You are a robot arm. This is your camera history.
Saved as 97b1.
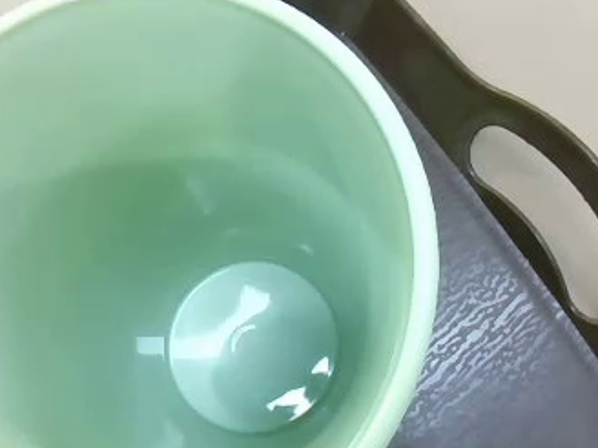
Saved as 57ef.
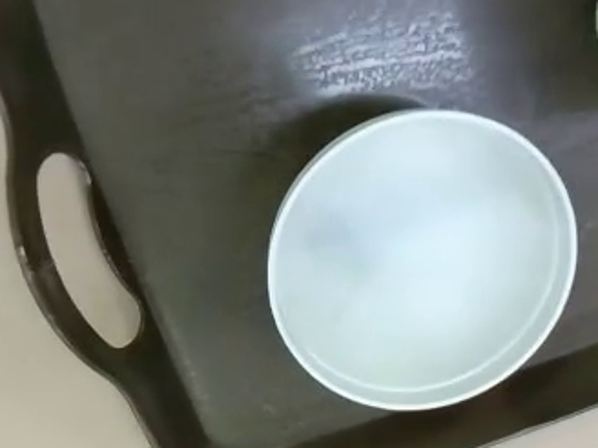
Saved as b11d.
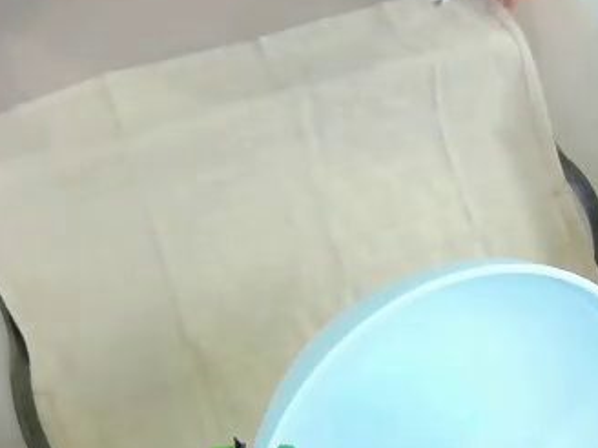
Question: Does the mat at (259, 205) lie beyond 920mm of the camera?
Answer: no

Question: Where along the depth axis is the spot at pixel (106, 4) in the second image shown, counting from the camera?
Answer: The depth is 244mm.

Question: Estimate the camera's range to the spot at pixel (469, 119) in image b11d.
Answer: Around 467mm.

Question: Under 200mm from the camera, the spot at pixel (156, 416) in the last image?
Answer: no

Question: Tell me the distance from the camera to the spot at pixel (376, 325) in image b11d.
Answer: It's about 146mm away.

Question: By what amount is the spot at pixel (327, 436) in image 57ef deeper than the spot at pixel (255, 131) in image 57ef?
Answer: 43mm behind.

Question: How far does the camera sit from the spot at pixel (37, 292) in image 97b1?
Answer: Estimated at 123mm.

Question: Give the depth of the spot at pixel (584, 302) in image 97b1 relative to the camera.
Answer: I'd say 240mm.

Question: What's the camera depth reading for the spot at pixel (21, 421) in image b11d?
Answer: Looks like 334mm.

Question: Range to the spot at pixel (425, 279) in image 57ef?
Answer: It's about 277mm away.

